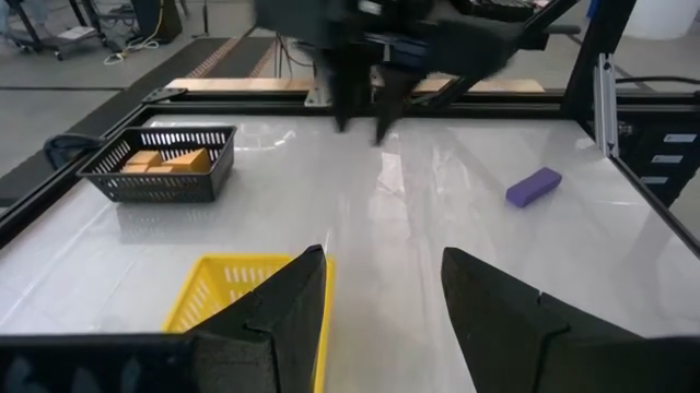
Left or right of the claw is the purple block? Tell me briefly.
Should be right.
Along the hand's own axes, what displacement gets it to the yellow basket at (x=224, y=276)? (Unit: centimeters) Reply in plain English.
12 centimeters left, 12 centimeters down and 17 centimeters forward to reach the yellow basket.
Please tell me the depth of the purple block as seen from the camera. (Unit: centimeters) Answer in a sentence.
That's 45 centimeters.
